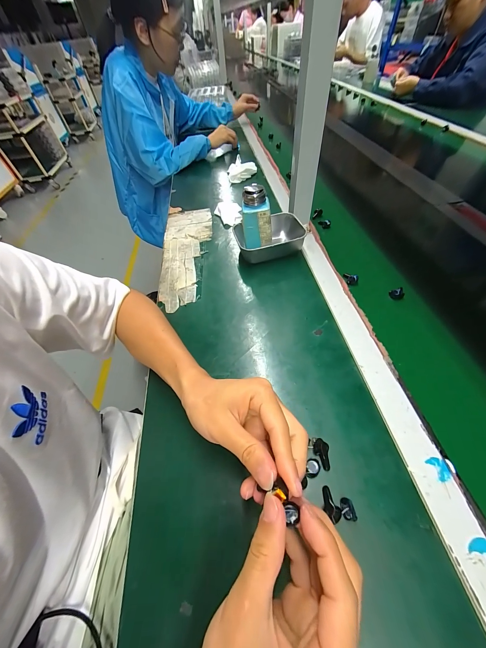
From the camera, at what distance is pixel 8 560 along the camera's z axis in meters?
0.213

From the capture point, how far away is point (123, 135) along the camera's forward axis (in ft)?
2.668

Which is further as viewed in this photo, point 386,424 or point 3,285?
point 386,424

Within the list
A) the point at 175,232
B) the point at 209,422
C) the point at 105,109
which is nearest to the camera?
the point at 209,422

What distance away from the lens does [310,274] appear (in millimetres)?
453

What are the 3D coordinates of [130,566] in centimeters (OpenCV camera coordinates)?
(-11.4, 24.6, 24.4)

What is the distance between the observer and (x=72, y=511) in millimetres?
296

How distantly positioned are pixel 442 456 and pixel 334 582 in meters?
0.209

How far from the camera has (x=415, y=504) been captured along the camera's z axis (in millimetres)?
238

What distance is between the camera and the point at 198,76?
206.2cm

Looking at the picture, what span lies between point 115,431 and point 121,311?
252mm

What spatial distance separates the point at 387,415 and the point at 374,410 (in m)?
0.015

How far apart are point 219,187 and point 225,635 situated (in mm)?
869

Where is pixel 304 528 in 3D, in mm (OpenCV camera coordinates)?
(39, 130, 152)

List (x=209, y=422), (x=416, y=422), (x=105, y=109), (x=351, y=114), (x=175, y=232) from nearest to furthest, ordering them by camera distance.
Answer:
(x=209, y=422) < (x=416, y=422) < (x=175, y=232) < (x=105, y=109) < (x=351, y=114)

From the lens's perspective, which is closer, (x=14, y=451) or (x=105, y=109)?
(x=14, y=451)

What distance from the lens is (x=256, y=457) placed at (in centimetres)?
18.5

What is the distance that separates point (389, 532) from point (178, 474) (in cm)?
22.2

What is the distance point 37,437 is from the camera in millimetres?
247

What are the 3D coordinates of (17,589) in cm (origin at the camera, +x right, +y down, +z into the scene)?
(-21.6, 25.4, 23.0)

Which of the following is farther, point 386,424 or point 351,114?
point 351,114

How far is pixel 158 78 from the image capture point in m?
0.870

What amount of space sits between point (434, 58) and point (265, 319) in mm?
1822
